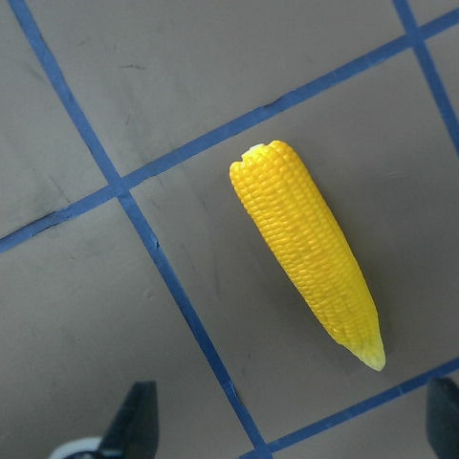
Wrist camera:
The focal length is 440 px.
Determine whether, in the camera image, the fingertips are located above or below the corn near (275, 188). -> In the camera image, the fingertips are below the corn near (275, 188).
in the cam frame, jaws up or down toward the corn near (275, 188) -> Nudge it up.
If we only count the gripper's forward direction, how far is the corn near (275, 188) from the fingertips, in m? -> 0.137 meters forward.
